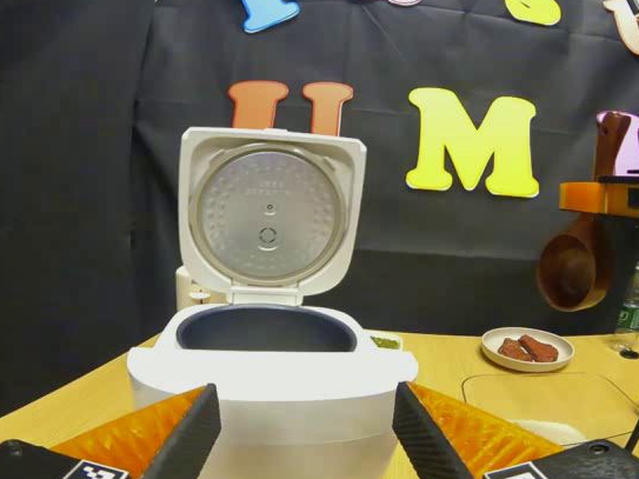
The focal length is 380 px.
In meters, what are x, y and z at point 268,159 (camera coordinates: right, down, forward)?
(-0.059, -0.105, 0.424)

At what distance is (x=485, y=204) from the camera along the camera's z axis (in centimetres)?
81.3

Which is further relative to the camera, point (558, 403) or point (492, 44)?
point (492, 44)

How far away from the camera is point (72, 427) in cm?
29.9

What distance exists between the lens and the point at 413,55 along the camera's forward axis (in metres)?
0.795

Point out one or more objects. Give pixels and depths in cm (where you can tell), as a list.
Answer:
- spoon (577, 270)
- rice cooker (271, 386): 21.5 cm
- bottle (632, 305): 53.3 cm
- small plate (525, 351): 60.2 cm

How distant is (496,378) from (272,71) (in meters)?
0.886

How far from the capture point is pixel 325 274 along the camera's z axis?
19.08 inches

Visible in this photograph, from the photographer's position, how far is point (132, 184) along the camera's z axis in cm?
84.9

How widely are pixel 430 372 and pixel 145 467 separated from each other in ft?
1.833

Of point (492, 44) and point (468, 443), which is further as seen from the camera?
point (492, 44)

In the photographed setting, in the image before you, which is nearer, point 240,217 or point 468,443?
point 468,443

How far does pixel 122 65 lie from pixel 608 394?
1.262 metres

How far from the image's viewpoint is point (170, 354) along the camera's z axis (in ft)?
0.763

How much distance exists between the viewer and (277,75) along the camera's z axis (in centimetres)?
83.6

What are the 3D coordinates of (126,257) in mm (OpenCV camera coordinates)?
(-480, 53, 848)

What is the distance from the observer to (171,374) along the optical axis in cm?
21.3

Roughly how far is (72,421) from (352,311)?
0.664 metres
